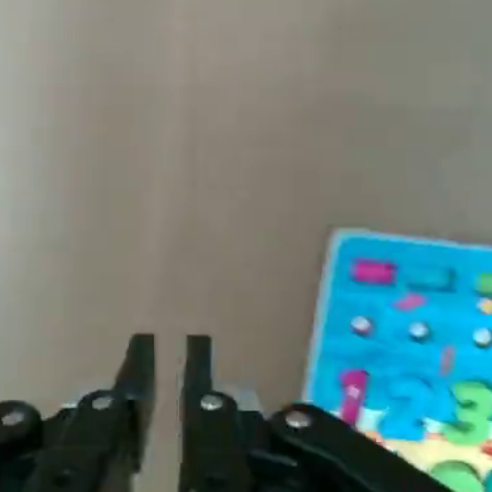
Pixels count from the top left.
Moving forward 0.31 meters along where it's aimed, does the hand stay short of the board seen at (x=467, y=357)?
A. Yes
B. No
B. No
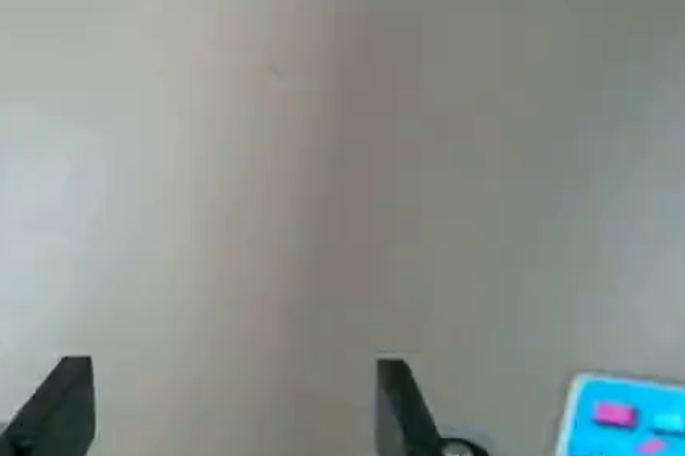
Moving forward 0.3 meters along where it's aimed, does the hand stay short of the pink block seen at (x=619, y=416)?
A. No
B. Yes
A. No
